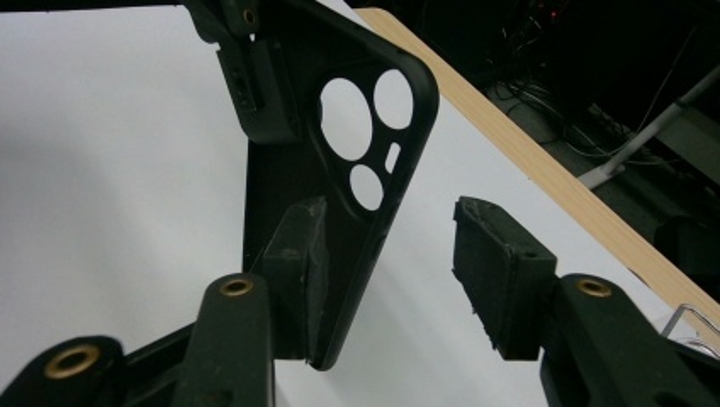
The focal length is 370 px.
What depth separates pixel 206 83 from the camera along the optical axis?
373mm

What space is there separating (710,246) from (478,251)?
982mm

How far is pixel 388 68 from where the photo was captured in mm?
105

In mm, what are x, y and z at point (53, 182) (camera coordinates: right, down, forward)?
(-226, -16, 270)

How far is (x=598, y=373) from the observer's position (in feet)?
0.168

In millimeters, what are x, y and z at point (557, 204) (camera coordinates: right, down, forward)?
(214, 0, 393)

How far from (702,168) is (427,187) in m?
1.480

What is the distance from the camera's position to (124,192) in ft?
0.916

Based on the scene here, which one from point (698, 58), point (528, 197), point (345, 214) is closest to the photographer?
point (345, 214)

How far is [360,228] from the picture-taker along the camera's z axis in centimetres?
13.3

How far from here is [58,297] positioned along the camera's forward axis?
22.6 centimetres

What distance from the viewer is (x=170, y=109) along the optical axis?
341 mm

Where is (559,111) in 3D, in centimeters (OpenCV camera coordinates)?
(91.6, -42.4, 167.0)

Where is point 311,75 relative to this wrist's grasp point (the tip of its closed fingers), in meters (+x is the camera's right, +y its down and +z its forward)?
(-0.025, -0.053, 0.015)

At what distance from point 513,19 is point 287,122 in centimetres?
182.0

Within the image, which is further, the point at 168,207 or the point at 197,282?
the point at 168,207

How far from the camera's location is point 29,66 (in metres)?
0.329

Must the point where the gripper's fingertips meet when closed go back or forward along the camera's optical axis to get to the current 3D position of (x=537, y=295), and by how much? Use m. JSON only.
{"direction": "back", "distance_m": 0.041}

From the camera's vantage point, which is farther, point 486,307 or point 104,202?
point 104,202

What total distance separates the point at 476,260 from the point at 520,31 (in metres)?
1.946

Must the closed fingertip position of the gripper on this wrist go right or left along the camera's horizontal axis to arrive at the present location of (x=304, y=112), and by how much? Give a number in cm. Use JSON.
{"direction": "left", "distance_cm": 2.9}

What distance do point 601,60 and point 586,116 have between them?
0.409 meters

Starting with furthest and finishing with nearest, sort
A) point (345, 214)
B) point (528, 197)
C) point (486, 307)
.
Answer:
point (528, 197), point (345, 214), point (486, 307)

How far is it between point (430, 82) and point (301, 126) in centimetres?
5.8

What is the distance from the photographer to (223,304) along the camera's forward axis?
0.067 meters

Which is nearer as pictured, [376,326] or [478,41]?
[376,326]

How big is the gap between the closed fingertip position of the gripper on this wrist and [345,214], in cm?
2.9
